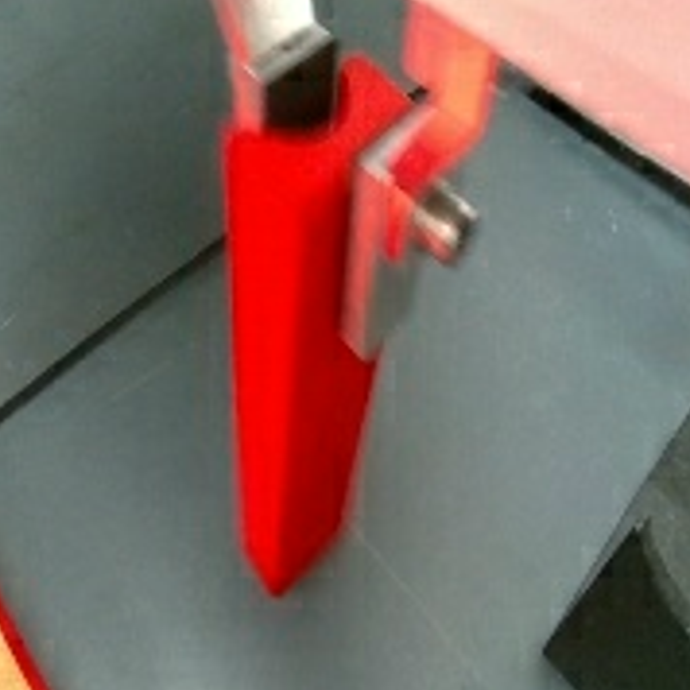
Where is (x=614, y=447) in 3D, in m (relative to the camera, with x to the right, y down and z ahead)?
(0.120, 0.035, 0.280)

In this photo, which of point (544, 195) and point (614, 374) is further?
point (544, 195)

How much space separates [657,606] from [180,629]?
160 millimetres

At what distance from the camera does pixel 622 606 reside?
189 mm

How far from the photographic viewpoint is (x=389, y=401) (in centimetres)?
28.2

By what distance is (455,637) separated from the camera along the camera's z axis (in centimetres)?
23.0

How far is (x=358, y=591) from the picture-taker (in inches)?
9.29

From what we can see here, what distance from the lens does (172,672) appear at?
0.213m

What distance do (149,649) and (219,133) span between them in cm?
19.5

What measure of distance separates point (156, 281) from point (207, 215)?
3.8cm

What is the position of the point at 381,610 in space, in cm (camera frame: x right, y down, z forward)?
(1.4, 7.7, 23.3)

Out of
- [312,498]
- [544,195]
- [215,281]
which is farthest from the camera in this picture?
[544,195]

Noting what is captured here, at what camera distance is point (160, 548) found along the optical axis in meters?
0.237

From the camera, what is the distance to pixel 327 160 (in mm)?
129

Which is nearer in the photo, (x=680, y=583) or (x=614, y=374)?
(x=680, y=583)

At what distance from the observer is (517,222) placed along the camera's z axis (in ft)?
1.150

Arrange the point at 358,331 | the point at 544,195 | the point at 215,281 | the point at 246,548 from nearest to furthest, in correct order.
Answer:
1. the point at 358,331
2. the point at 246,548
3. the point at 215,281
4. the point at 544,195

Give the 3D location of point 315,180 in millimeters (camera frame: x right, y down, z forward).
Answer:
(-6, -25, 126)

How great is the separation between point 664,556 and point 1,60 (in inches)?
12.44

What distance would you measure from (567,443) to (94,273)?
225 mm

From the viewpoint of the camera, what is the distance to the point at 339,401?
7.11 inches

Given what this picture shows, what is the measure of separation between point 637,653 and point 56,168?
10.63 inches

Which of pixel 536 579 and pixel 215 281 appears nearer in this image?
pixel 536 579
